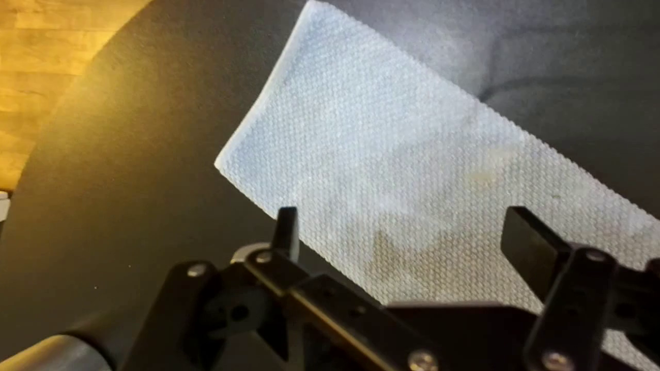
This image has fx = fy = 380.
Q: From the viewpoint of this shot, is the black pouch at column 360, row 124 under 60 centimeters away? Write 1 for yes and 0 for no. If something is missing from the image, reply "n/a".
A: n/a
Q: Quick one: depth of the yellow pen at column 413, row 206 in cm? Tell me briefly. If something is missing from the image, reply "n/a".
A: n/a
